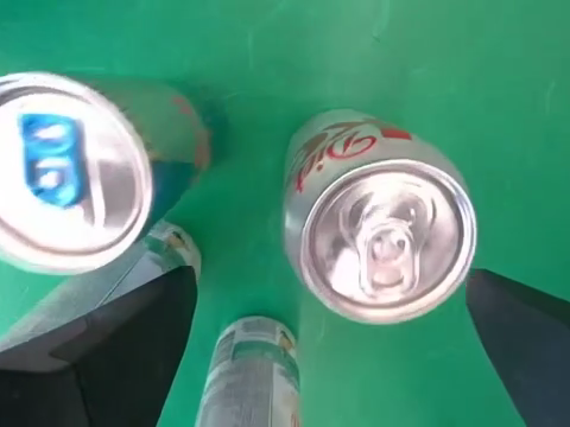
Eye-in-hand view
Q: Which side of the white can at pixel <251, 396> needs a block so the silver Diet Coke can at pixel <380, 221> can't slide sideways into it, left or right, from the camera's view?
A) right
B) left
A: A)
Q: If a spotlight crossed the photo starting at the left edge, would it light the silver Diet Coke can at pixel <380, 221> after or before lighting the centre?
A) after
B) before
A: A)
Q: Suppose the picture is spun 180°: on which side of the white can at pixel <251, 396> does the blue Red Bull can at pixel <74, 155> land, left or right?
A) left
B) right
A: B)
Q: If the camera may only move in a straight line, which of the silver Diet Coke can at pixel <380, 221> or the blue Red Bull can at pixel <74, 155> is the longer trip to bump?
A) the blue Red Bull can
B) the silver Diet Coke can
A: B)
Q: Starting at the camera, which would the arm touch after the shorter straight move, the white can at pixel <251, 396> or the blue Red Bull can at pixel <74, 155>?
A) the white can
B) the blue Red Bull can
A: B)
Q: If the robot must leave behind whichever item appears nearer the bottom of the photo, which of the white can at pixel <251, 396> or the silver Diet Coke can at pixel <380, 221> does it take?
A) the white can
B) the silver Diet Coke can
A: B)
